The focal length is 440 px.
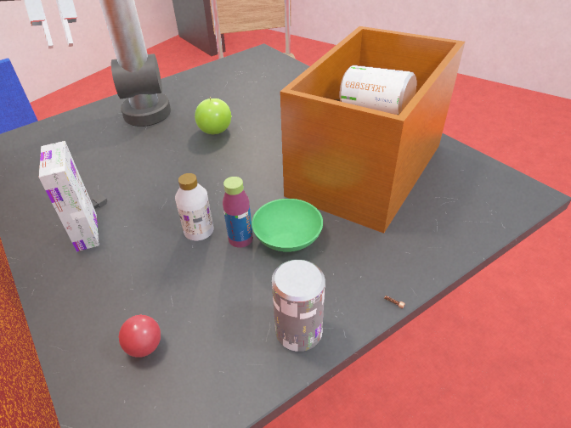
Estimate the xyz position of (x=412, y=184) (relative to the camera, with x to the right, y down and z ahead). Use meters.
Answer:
(0.236, -0.055, 0.847)

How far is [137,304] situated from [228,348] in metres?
0.17

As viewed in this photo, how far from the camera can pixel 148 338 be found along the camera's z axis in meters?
0.57

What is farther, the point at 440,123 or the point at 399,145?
the point at 440,123

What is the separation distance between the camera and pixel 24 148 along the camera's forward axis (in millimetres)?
1008

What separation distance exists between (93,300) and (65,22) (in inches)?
16.19

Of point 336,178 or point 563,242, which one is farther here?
point 563,242

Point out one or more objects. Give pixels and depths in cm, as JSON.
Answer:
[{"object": "can", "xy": [298, 304], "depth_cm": 53.1}, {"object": "bowl", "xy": [287, 224], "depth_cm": 78.8}, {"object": "bottle", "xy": [237, 213], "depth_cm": 70.1}]

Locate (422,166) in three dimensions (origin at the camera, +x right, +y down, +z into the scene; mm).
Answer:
(262, -92, 872)

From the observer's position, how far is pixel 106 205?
846mm

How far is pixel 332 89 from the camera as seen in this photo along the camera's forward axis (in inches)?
33.46

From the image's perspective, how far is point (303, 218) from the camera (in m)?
0.79

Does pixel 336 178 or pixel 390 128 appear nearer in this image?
pixel 390 128

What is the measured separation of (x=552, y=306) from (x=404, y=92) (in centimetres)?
145.3

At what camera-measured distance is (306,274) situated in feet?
1.81

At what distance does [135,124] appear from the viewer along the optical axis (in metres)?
1.05

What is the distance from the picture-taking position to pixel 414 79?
744 mm

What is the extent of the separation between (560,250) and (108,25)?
1964mm
